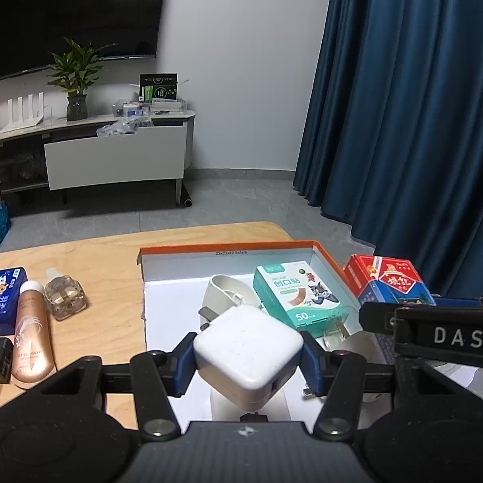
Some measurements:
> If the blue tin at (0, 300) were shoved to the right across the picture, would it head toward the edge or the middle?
the middle
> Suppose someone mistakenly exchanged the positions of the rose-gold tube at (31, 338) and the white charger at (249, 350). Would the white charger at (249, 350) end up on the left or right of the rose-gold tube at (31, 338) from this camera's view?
left
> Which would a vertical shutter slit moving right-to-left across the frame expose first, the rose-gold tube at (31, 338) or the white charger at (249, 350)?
the white charger
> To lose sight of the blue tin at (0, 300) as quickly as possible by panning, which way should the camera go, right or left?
right
